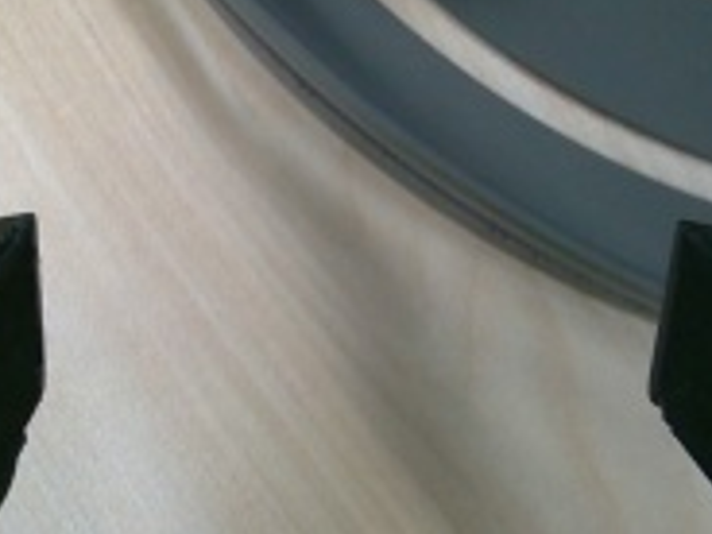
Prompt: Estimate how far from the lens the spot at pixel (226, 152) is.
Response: Roughly 174 mm.

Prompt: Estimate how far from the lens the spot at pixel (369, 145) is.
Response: Roughly 174 mm.

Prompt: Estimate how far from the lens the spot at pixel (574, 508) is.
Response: Roughly 177 mm.

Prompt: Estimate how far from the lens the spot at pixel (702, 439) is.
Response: Roughly 94 mm.

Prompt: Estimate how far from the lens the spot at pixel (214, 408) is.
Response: Roughly 175 mm.

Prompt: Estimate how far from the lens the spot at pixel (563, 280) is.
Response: Roughly 177 mm.

